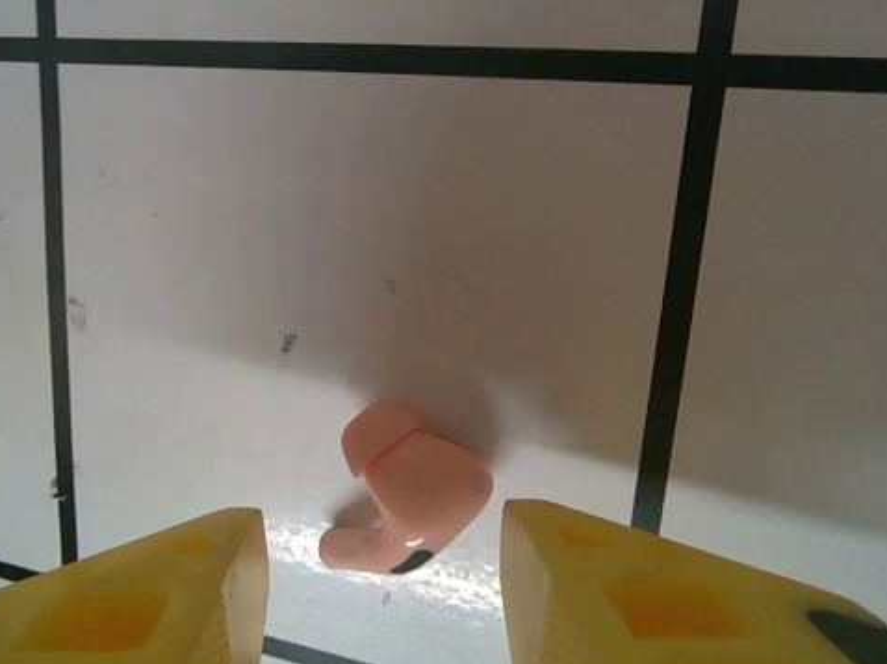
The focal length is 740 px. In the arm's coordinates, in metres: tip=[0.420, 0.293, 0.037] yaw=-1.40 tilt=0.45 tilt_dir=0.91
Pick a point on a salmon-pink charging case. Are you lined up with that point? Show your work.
Salmon-pink charging case: at (429, 486)
Spot straight below the gripper: (402, 510)
Gap right in the image ≈ 0.003 m
Gap up in the image ≈ 0.002 m
Image right, in the arm's axes = (cos(yaw), sin(yaw)) = (cos(-1.40), sin(-1.40)) = (0.170, -0.985)
Image up, in the arm's axes = (-sin(yaw), cos(yaw)) = (0.985, 0.170)
Move = gap right × image right + gap up × image up = 0.003 × (0.170, -0.985) + 0.002 × (0.985, 0.170) = (0.002, -0.003) m
Target = tip + move = (0.420, 0.293) + (0.002, -0.003) = (0.422, 0.290) m
Length of the move = √(0.002² + (-0.003)²) = 0.004 m
Lined up (within 0.02 m)? 0.004 < 0.02, so yes
